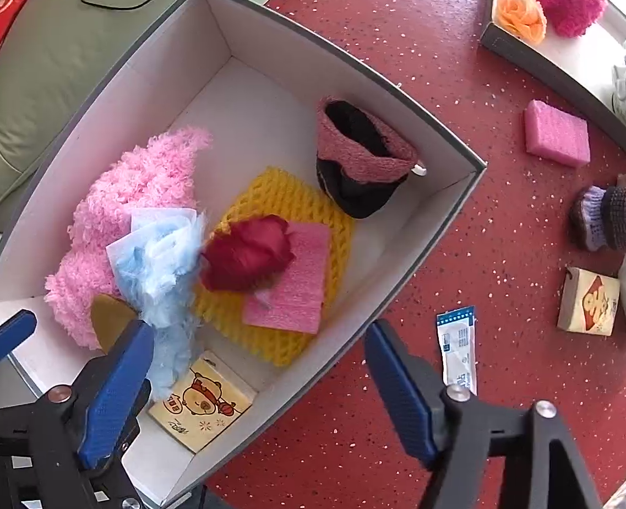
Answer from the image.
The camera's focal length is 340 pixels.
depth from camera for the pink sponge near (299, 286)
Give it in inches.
About 8.2 in.
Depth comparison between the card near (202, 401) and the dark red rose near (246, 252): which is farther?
The card.
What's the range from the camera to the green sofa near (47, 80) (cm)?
About 36.4 cm.
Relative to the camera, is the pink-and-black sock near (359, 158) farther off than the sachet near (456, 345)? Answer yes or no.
No.
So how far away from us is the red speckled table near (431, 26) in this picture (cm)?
About 24.7 cm.
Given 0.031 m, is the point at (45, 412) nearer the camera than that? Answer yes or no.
No.
